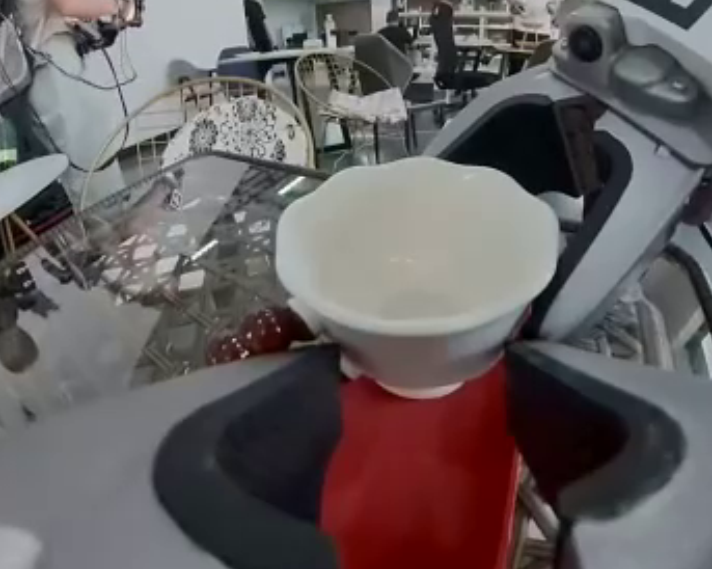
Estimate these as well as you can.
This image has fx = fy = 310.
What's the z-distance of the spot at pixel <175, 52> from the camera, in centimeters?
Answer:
It's about 245.1 cm away.
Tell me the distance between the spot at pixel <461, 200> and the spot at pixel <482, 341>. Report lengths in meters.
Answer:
Straight line: 0.060 m.
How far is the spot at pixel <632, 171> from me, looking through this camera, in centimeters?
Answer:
I'd estimate 8.0 cm.
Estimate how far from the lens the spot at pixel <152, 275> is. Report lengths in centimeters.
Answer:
About 27.3 cm.
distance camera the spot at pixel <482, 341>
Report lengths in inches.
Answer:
Roughly 3.4 in from the viewpoint.
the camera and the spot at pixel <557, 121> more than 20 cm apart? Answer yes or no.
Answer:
No.
